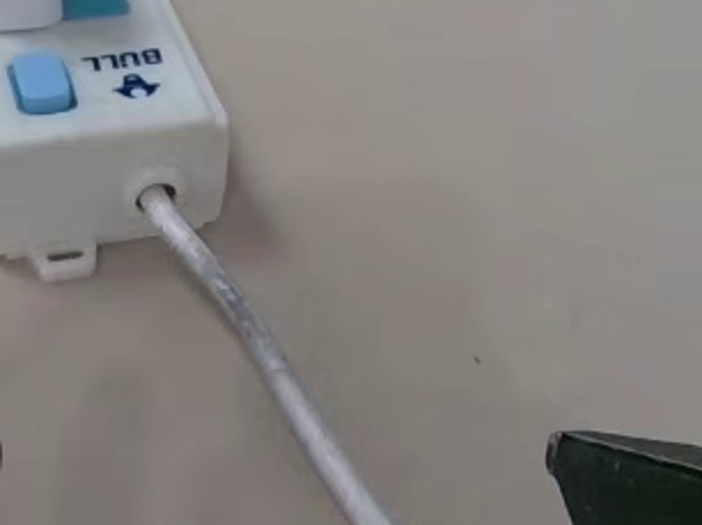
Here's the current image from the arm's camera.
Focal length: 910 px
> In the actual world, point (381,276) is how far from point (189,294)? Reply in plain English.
About 49 mm, straight-line.
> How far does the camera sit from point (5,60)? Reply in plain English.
Its depth is about 214 mm.
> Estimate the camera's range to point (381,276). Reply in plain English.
235 mm, roughly.
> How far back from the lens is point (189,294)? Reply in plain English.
It's roughly 220 mm from the lens.
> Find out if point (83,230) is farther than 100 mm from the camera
Yes
